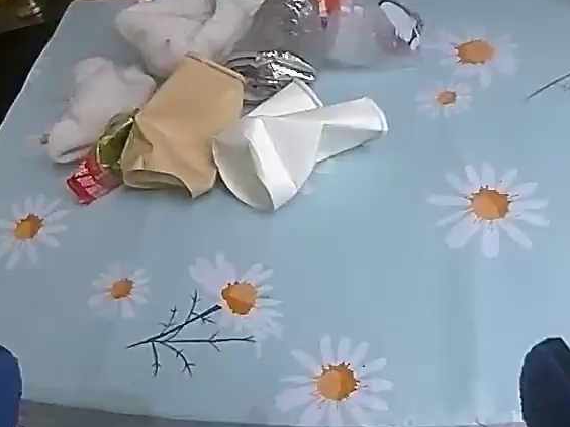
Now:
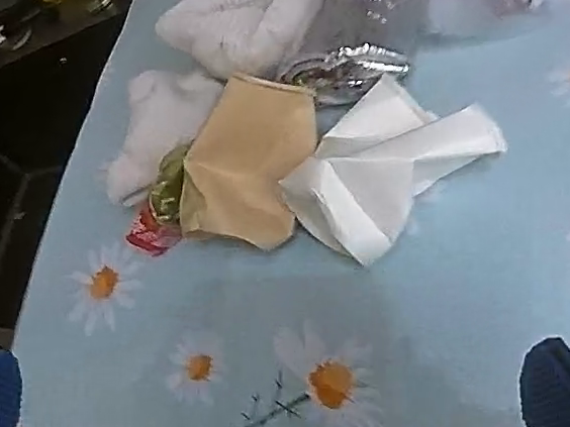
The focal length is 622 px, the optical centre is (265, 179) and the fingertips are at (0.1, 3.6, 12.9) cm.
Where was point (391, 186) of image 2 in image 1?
[303, 146]
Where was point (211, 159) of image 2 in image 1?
[158, 119]
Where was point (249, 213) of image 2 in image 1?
[182, 164]
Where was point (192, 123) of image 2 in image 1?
[135, 98]
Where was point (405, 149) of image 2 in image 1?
[317, 118]
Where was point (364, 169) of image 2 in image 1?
[286, 128]
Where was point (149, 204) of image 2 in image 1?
[93, 154]
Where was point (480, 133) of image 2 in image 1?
[371, 116]
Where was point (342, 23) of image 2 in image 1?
[269, 37]
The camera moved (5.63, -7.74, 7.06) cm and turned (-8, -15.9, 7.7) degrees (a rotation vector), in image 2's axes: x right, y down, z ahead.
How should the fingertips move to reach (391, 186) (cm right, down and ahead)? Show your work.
Match in image 1: (303, 146)
Lens distortion: small
Corrected for the turn = (303, 146) rotated by (8, 15.9, -7.7) degrees = (475, 35)
Parallax in y = 35 - 186 = -151 px
Pixels from centre = 35 - 179 = -144 px
Depth = (focal length * move down - pixels from centre * move ahead) / parallax = (622 * (-7.74) - (-144) * 7.06) / (-151) = (-4814.28 - (-1016.64)) / (-151) = -3797.64 / (-151) = 25.1 cm
Right of the camera = (x - centre x) * depth / focal length = (391 - 265) * 25.1 / 622 = 5.1 cm
Down from the camera = (y - centre y) * depth / focal length = (186 - 179) * 25.1 / 622 = 0.3 cm
From the fingertips = (right, down, depth) - fingertips = (5.1, 0.3, 25.1) - (0.1, 3.6, 12.9) = (5.0, -3.3, 12.2) cm
Between the fingers? no
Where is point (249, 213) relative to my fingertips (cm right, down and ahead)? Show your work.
Match in image 1: (182, 164)
Lens distortion: small
Corrected for the turn = (182, 164) rotated by (8, 15.9, -7.7) degrees = (348, 76)
Parallax in y = 76 - 213 = -137 px
Pixels from centre = 76 - 179 = -103 px
Depth = (focal length * move down - pixels from centre * move ahead) / parallax = (622 * (-7.74) - (-103) * 7.06) / (-137) = (-4814.28 - (-727.18)) / (-137) = -4087.1 / (-137) = 29.8 cm
Right of the camera = (x - centre x) * depth / focal length = (249 - 265) * 29.8 / 622 = -0.8 cm
Down from the camera = (y - centre y) * depth / focal length = (213 - 179) * 29.8 / 622 = 1.6 cm
From the fingertips = (right, down, depth) - fingertips = (-0.8, 1.6, 29.8) - (0.1, 3.6, 12.9) = (-0.9, -2.0, 16.9) cm
Between the fingers? no
